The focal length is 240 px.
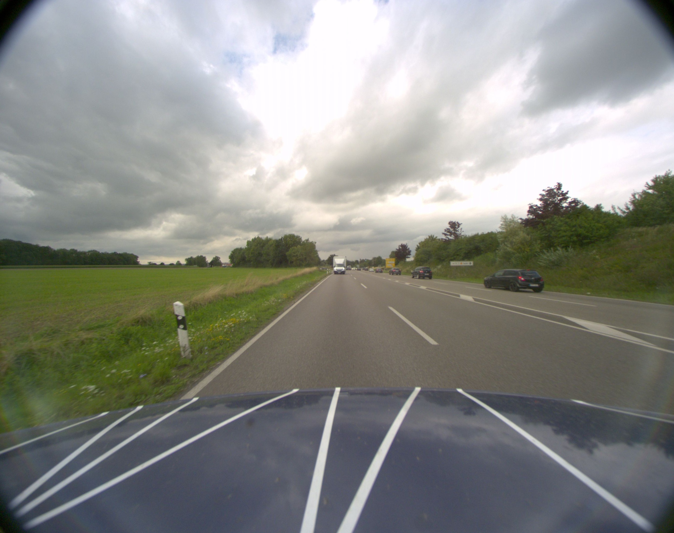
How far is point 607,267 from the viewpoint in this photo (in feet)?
53.7

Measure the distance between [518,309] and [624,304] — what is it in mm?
6385

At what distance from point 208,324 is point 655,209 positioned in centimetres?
3460

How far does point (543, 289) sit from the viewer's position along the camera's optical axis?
13771 mm

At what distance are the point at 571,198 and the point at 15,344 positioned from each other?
34.4m

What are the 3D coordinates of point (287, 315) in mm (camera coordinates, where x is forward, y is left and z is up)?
(8123, 1739, -1591)

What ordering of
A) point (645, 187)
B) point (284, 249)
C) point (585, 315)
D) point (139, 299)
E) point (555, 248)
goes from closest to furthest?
point (585, 315) < point (139, 299) < point (555, 248) < point (645, 187) < point (284, 249)

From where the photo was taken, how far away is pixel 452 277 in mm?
32567

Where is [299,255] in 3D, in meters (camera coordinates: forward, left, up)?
(65.64, 10.83, 3.68)

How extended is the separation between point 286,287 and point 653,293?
74.0ft

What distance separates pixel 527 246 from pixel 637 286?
1079 centimetres

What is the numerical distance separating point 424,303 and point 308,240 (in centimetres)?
6187

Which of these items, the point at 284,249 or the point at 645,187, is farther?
the point at 284,249

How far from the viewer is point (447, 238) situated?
45.7 meters

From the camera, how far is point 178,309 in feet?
25.4

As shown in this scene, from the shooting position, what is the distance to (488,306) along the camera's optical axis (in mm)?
9402

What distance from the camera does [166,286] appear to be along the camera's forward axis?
18730mm

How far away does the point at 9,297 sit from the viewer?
43.6 feet

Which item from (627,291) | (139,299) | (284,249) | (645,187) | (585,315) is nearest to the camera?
(585,315)

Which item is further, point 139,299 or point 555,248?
point 555,248

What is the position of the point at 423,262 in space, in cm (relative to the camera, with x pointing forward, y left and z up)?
(5538, -1992, 165)

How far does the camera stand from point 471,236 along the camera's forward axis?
119ft

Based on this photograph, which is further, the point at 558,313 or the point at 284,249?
the point at 284,249
